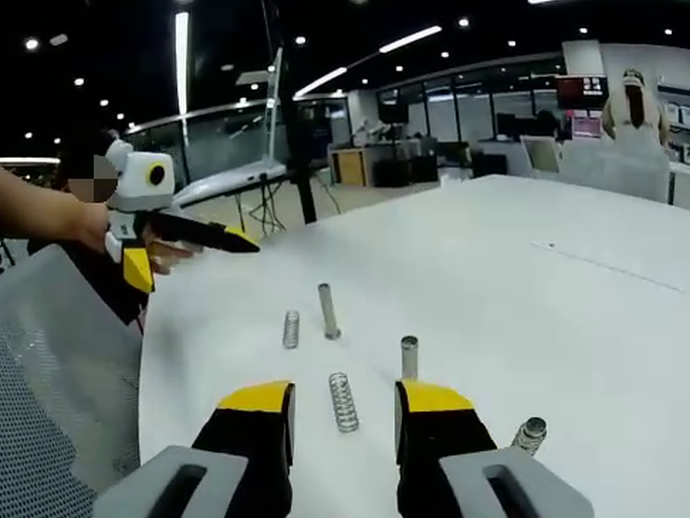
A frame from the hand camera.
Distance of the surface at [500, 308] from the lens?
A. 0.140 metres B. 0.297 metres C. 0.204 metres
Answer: B
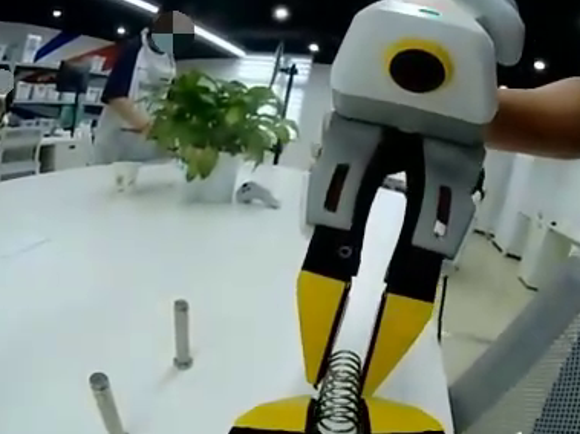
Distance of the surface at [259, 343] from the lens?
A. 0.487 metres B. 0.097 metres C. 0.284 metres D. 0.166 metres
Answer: C
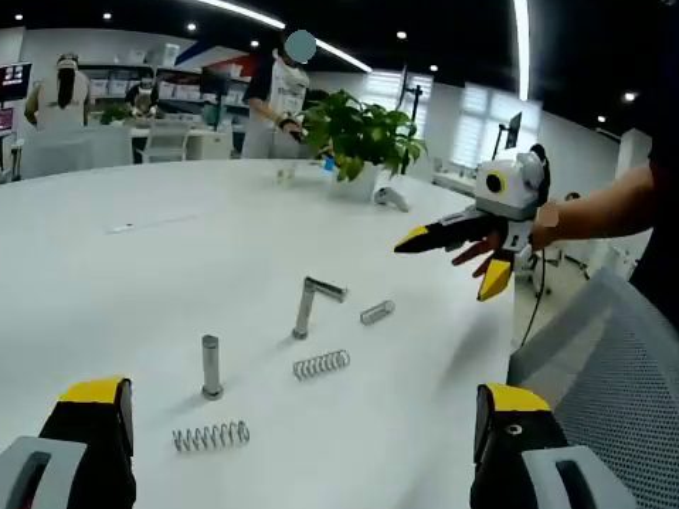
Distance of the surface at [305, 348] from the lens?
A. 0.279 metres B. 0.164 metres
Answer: A
